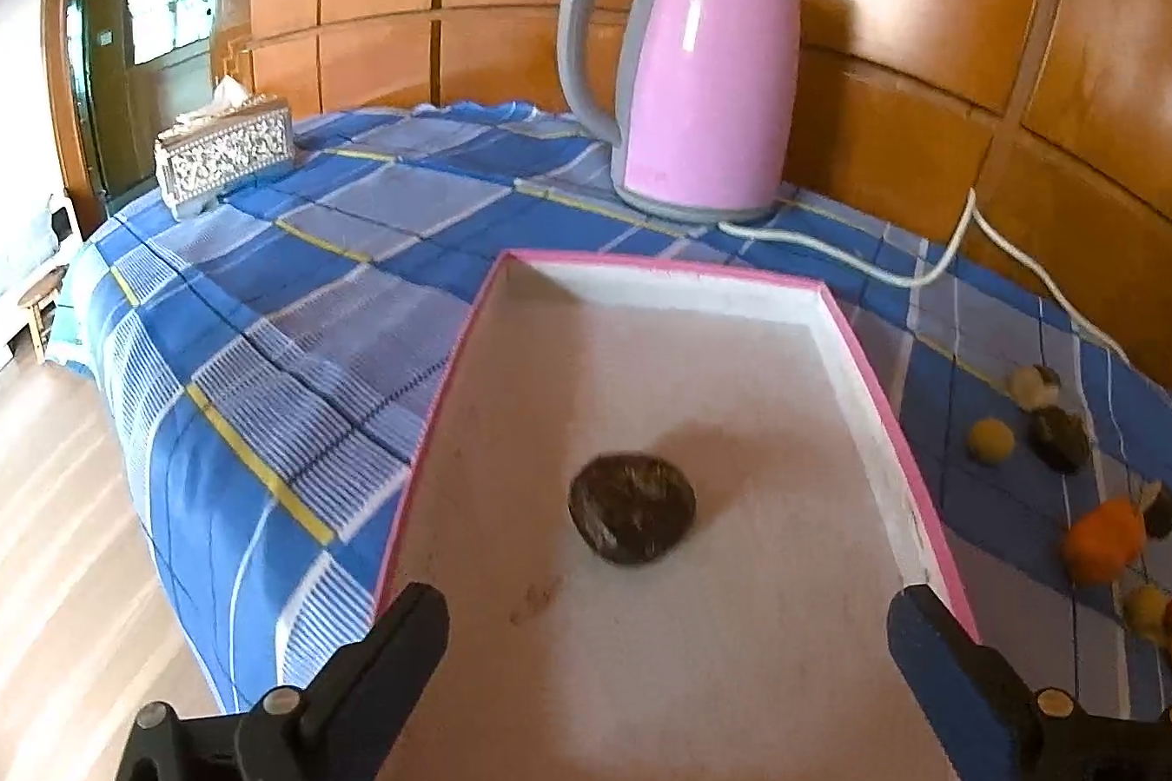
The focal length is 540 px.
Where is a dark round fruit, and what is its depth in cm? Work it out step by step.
Position in the image: (634, 510)
Endpoints: (601, 455), (664, 555)
Apparent size = sqrt((664 - 601)**2 + (555 - 455)**2) = 118 px
Real size ~ 4.2 cm
Depth = focal length * real size / apparent size = 540 * 4.2 / 118 = 19.2 cm
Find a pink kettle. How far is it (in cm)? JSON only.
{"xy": [703, 85], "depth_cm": 32.6}
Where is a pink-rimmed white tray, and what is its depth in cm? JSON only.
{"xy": [874, 400], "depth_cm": 23.2}
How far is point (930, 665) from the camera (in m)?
0.086
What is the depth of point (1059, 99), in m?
0.333
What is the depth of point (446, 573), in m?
0.172
